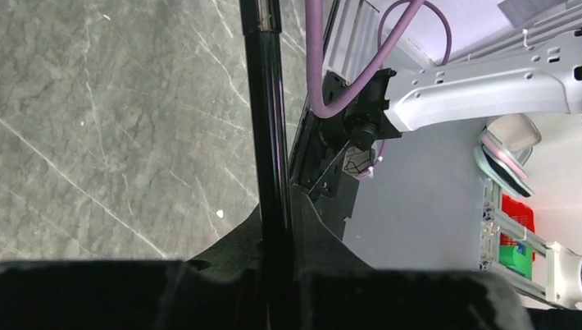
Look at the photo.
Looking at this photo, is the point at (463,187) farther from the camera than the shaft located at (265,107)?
Yes

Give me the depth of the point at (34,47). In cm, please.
The depth is 36.7 centimetres.

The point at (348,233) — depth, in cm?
I'd estimate 55.3 centimetres.

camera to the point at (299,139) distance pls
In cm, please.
53.4 centimetres or so.

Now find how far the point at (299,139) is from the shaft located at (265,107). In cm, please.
approx 45.0 centimetres

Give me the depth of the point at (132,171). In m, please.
Estimated at 0.401 metres.

